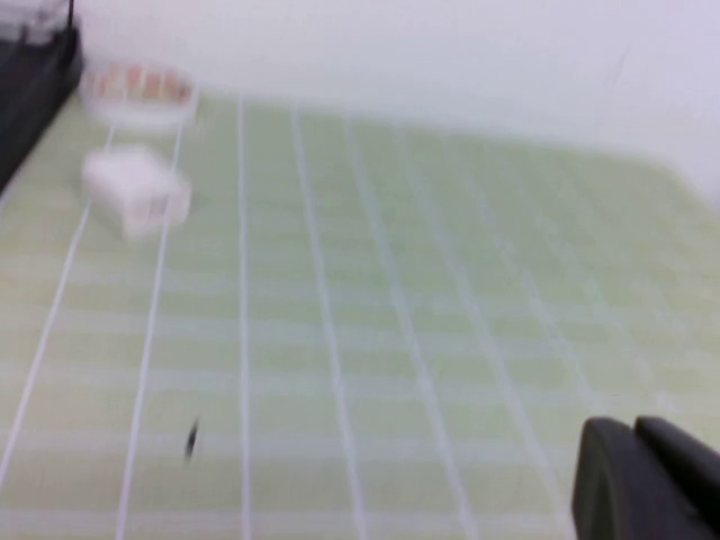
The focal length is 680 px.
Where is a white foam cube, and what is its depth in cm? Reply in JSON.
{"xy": [143, 196], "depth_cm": 41.1}
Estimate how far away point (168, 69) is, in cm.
64.2
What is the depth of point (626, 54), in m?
0.680
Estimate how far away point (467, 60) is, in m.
0.667
